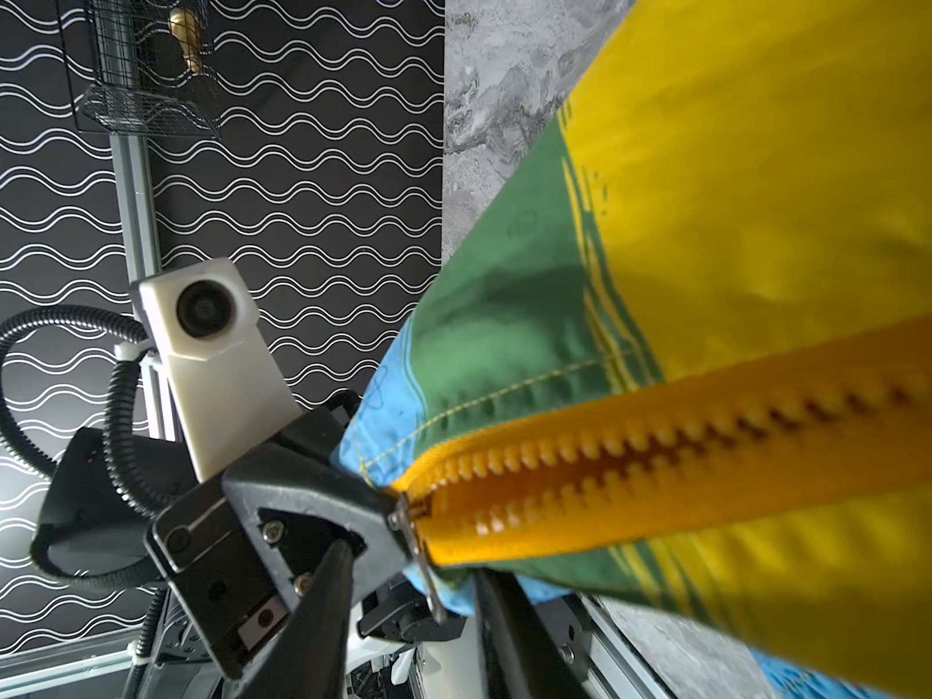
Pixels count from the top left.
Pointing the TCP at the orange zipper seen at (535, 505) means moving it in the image up.
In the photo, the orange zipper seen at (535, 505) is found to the right of the gripper.
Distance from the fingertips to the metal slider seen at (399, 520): 9 mm.
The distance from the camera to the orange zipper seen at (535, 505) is 70 mm.
